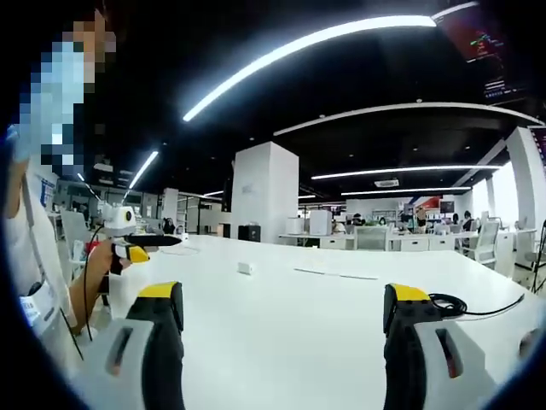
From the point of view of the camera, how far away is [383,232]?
75.39 inches

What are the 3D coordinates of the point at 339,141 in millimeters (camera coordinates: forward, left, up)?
(3591, -1211, 1463)

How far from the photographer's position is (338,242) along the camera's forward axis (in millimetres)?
2460

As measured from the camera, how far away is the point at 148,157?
12.663ft

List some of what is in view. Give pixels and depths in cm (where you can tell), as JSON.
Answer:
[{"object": "black cable", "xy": [462, 307]}, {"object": "adapter", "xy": [245, 268], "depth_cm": 54.3}]

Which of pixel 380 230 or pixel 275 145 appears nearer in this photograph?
pixel 380 230

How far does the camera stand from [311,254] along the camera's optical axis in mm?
990

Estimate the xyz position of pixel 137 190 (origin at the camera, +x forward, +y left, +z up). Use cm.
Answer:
(504.0, 537.4, 66.5)

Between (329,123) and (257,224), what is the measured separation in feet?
7.704

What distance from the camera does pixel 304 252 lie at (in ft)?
3.501

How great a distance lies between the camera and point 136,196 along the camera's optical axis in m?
5.009

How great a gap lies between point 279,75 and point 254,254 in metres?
2.278

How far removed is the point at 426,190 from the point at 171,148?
26.329 feet

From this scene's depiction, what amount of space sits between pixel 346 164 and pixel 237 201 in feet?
10.103

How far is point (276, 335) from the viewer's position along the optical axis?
20.9 cm

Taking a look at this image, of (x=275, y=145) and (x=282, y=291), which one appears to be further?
(x=275, y=145)

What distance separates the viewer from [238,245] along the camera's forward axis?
50.49 inches

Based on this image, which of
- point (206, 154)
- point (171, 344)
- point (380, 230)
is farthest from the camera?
point (206, 154)
